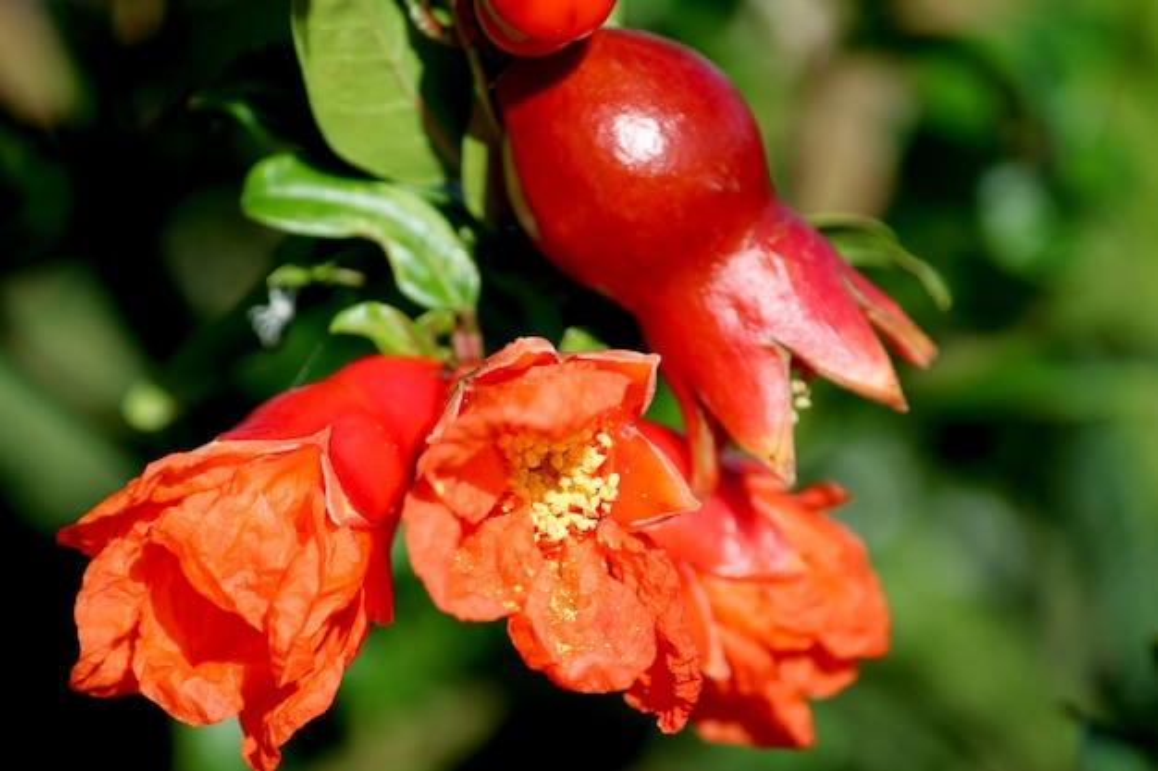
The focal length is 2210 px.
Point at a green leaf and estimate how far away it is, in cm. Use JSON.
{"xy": [370, 219], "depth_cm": 25.3}
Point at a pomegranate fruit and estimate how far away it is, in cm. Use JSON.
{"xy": [692, 239], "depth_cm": 24.1}
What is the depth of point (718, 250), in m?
0.243
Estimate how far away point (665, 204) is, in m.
0.239
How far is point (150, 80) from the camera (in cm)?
31.6
